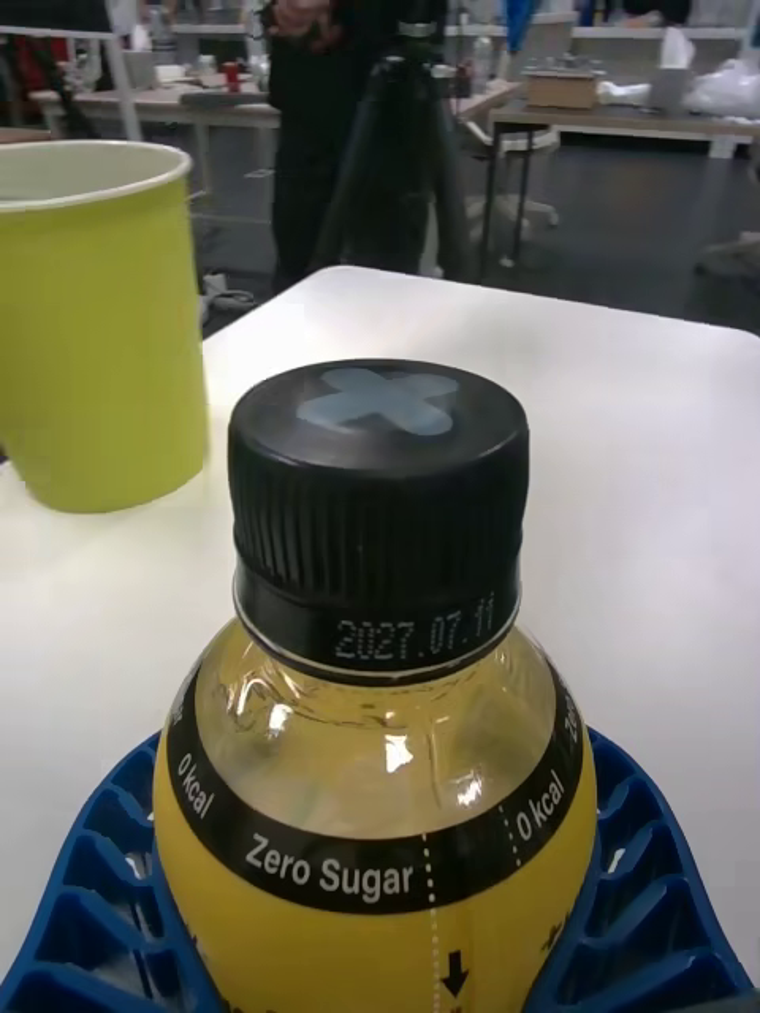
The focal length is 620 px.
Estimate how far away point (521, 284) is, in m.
3.040
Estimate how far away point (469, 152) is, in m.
3.062
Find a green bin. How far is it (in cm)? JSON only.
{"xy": [95, 318], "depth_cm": 38.9}
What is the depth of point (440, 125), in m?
1.189
